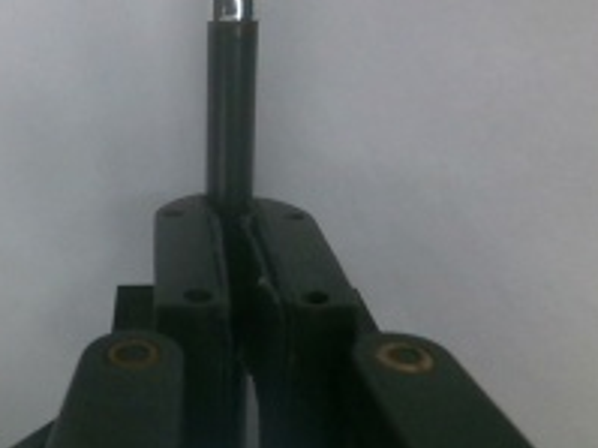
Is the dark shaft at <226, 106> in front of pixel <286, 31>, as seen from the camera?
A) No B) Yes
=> B
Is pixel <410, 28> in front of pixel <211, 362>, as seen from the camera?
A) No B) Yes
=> A
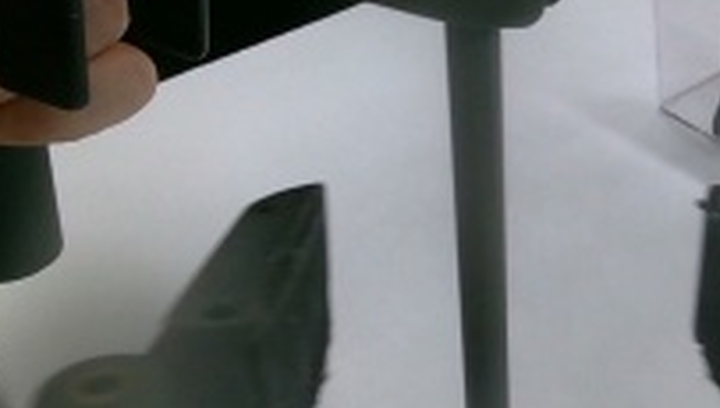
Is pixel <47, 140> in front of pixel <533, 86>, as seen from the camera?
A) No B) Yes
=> B
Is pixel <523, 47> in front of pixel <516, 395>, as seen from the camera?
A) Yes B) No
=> B
